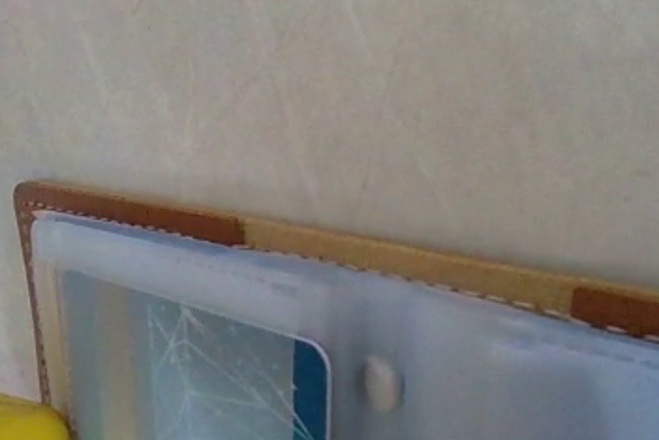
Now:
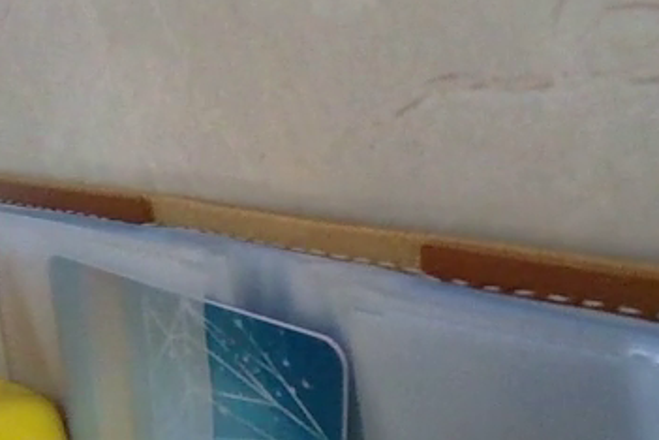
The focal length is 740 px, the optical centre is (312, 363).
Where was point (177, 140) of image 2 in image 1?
[352, 160]
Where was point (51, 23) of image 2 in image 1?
[200, 15]
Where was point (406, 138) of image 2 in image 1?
out of view
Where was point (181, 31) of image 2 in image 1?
[381, 40]
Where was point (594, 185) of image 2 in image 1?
out of view
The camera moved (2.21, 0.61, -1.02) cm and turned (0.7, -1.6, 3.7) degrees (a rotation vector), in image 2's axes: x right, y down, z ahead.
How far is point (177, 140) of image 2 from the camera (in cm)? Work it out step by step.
Match in image 1: (352, 160)
Lens distortion: small
Without the rotation = (352, 160) rotated by (-0.7, 1.6, -3.7) degrees = (360, 167)
Disparity in x = 360 - 177 = 183 px
Pixels from centre = 360 - 312 = 48 px
Depth = (focal length * move right - pixels from centre * move ahead) / disparity = (740 * 2.21 - 48 * (-1.02)) / 183 = (1635.4 - (-48.96)) / 183 = 1684.36 / 183 = 9.2 cm
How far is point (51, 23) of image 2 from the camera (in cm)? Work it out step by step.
Match in image 1: (200, 15)
Lens distortion: small
Without the rotation = (200, 15) rotated by (-0.7, 1.6, -3.7) degrees = (200, 35)
Disparity in x = 200 - 51 = 149 px
Pixels from centre = 200 - 312 = -112 px
Depth = (focal length * move right - pixels from centre * move ahead) / disparity = (740 * 2.21 - (-112) * (-1.02)) / 149 = (1635.4 - 114.24) / 149 = 1521.16 / 149 = 10.2 cm
